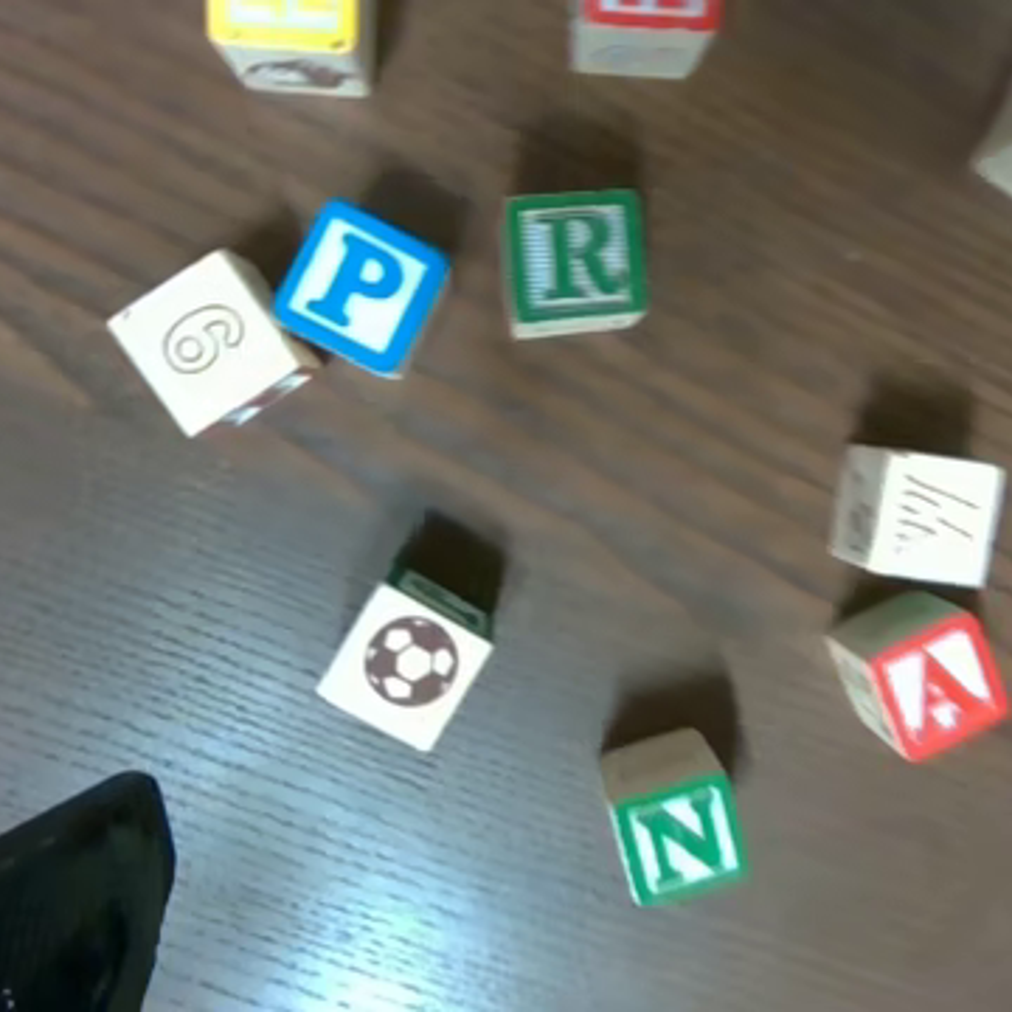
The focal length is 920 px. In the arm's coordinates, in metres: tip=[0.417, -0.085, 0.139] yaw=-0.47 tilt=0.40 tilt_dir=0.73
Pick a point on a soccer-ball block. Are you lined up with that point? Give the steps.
Soccer-ball block: at (409, 662)
Where the gripper would land: (515, 586)
Gap right in the picture ~ -0.026 m
Gap up in the picture ~ -0.012 m
Picture right, in the arm's axes = (cos(yaw), sin(yaw)) = (cos(-0.47), sin(-0.47)) = (0.892, -0.453)
Picture up, in the arm's axes = (-sin(yaw), cos(yaw)) = (0.453, 0.892)
Move = gap right * picture right + gap up * picture up = -0.026 * (0.892, -0.453) + (-0.012) * (0.453, 0.892) = (-0.029, 0.001) m
Goal = tip + move = (0.417, -0.085) + (-0.029, 0.001) = (0.388, -0.084) m
Length of the move = sqrt((-0.029)**2 + 0.001**2) = 0.029 m
Lined up (within 0.02 m)? 0.029 >= 0.02, so no
